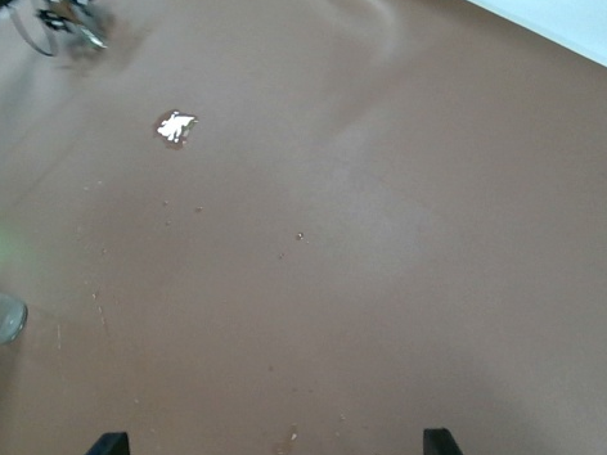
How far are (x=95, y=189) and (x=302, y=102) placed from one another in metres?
0.403

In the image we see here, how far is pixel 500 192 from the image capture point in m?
0.481

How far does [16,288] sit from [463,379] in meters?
0.750

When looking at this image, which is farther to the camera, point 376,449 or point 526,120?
point 526,120

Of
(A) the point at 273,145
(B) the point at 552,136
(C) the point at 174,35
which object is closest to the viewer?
(B) the point at 552,136

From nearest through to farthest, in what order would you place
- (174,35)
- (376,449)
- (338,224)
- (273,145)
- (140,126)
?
(376,449)
(338,224)
(273,145)
(140,126)
(174,35)

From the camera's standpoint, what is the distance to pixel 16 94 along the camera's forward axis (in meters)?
1.240

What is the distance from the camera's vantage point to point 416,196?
0.527 m

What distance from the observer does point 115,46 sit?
3.539 ft

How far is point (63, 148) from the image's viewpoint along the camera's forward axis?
38.74 inches

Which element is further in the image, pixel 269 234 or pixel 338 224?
pixel 269 234

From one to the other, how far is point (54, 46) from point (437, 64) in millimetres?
1046

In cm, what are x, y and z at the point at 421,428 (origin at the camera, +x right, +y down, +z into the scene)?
(10.1, 17.2, 41.4)

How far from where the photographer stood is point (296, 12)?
2.609ft

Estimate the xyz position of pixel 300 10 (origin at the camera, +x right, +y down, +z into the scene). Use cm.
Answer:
(-0.5, -33.6, 79.1)

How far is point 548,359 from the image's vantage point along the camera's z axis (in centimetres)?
39.1

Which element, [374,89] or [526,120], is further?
[374,89]

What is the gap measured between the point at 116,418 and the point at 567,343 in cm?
50.2

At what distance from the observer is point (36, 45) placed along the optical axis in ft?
4.314

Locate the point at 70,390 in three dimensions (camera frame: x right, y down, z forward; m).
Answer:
(-0.311, 0.217, 0.654)

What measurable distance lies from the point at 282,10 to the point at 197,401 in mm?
611

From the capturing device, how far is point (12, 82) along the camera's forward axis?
129.2 centimetres

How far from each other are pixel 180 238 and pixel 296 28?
0.366m
